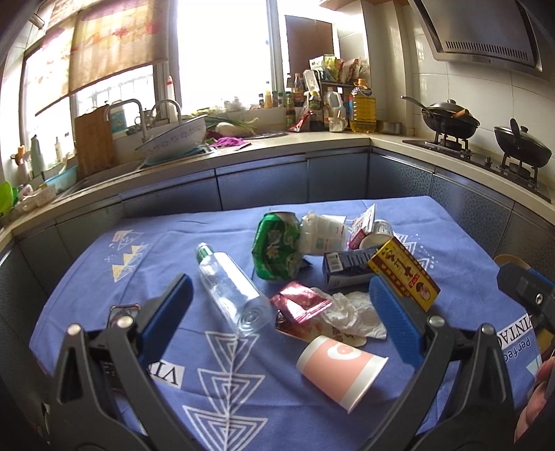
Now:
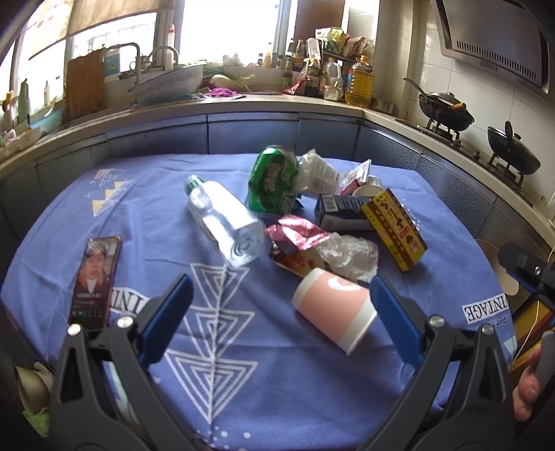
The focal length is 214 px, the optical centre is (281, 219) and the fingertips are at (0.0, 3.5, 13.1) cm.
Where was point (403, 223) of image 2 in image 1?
[412, 272]
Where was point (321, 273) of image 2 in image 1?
[322, 341]
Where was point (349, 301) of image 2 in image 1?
[348, 368]
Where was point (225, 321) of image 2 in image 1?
[237, 384]
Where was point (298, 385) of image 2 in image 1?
[305, 438]
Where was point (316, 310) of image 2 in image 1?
[318, 376]
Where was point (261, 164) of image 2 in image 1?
[261, 233]
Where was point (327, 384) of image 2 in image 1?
[331, 436]
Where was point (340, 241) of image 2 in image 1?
[346, 303]
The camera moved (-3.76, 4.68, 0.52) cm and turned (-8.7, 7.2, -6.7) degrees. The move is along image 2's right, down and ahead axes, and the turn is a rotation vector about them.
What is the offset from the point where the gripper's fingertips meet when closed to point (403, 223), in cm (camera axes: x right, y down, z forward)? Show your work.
Match in image 1: (412, 272)
Lens distortion: too large to triangulate
Depth ≈ 28.7 cm
Right of the camera ≈ 18.5 cm
Down from the camera ≈ 0.7 cm
From the fingertips = (right, down, depth) - fingertips = (18.5, 0.7, 28.7) - (0.0, 3.5, 13.1) = (18.5, -2.8, 15.6) cm
Between the fingers? no
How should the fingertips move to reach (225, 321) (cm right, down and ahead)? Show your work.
Match in image 1: (237, 384)
Lens distortion: too large to triangulate
Depth ≈ 21.2 cm
Right of the camera ≈ -6.2 cm
Down from the camera ≈ 11.3 cm
From the fingertips = (right, down, depth) - fingertips = (-6.2, 11.3, 21.2) - (0.0, 3.5, 13.1) = (-6.2, 7.8, 8.1) cm
Between the fingers? no
